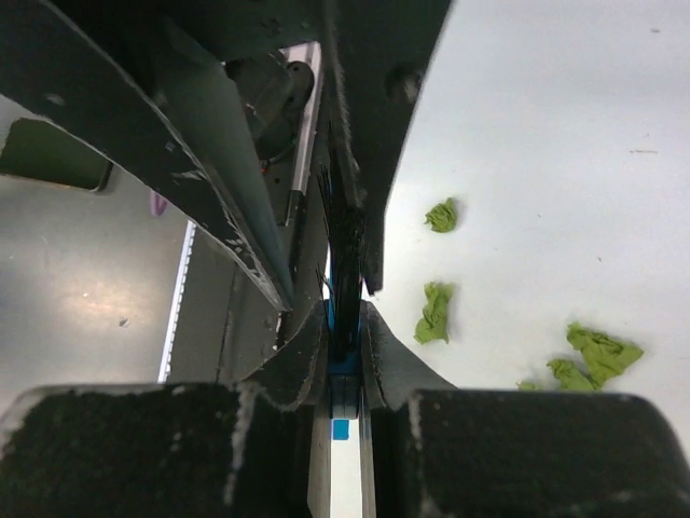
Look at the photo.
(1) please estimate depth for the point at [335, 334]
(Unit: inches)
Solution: 4.3 in
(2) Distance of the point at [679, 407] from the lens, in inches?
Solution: 14.4 in
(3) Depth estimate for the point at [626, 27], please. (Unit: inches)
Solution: 17.7 in
